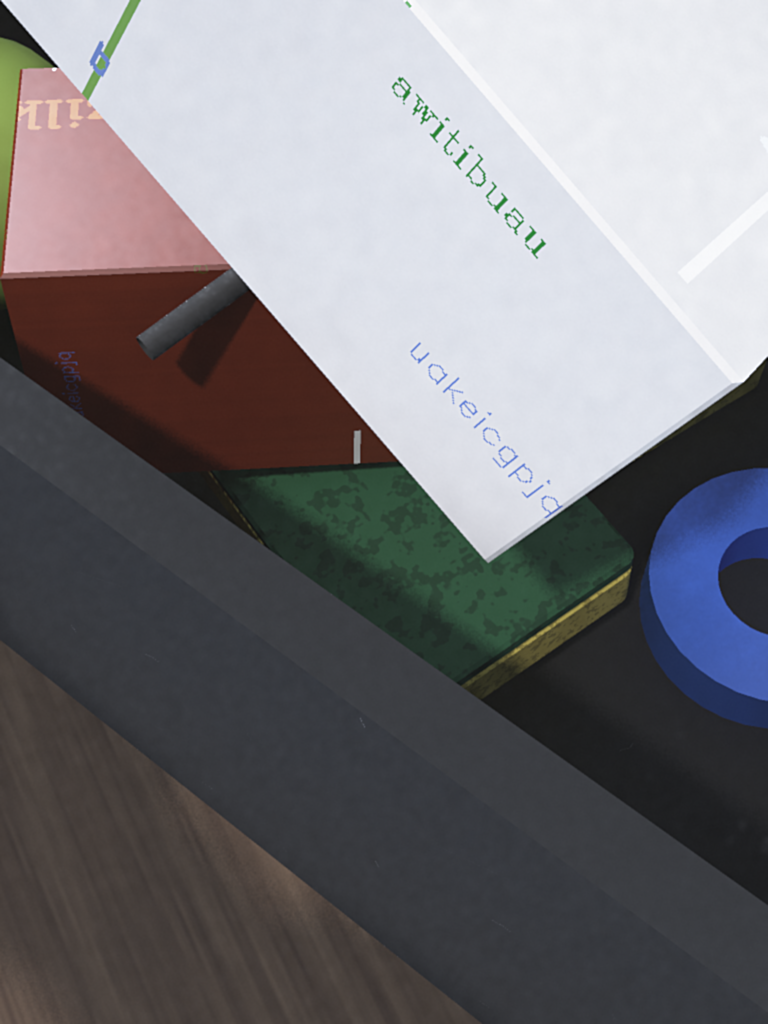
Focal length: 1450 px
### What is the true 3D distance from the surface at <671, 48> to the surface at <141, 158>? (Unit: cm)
8.0 centimeters

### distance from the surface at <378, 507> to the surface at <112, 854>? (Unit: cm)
I get 11.3 centimeters.

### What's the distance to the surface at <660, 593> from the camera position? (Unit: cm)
Roughly 38.0 centimeters from the viewpoint.

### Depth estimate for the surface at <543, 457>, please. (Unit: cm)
That's 20.5 centimeters.

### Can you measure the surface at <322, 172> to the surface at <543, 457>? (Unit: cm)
Close to 5.0 centimeters.

